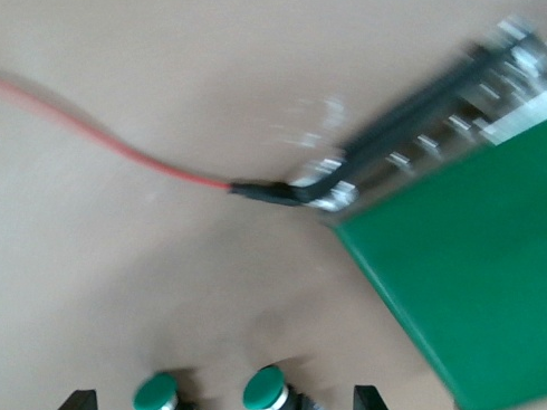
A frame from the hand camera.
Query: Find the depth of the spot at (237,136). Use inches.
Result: Maybe 10.6 in.
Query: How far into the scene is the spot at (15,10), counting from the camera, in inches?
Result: Looks like 10.0 in.
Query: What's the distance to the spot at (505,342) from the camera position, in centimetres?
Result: Approximately 22.5 cm.
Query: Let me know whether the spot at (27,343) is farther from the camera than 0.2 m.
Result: yes
